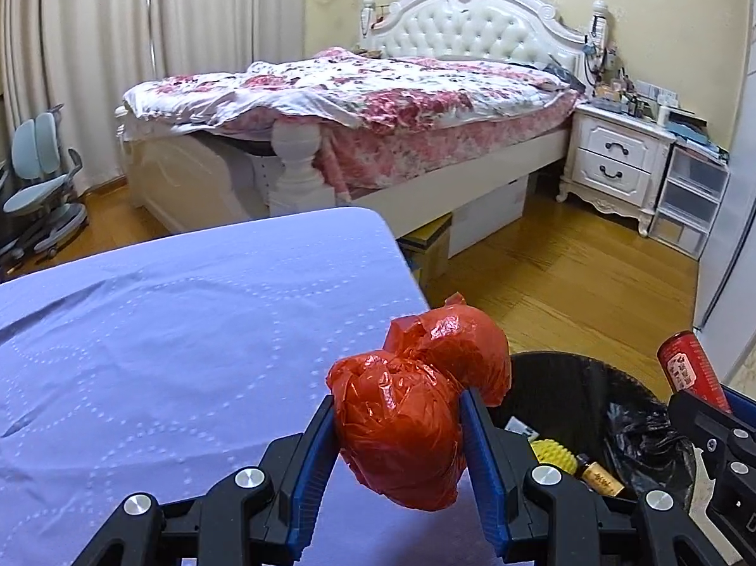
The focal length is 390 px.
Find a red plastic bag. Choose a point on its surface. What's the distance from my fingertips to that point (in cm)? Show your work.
Where the fingertips would meet: at (397, 410), depth ≈ 13.1 cm
Red plastic bag: at (396, 409), depth ≈ 9.7 cm
Ahead = object depth - fingertip depth = 9.7 - 13.1 = -3.4 cm
Right of the fingertips ≈ 0.0 cm
Down from the fingertips ≈ -0.9 cm
Total distance = sqrt(ahead^2 + right^2 + down^2) = sqrt((-3.4)^2 + 0.0^2 + (-0.9)^2) = 3.5 cm
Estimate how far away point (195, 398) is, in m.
0.204
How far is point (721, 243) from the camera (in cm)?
115.9
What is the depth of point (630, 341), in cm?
110.7
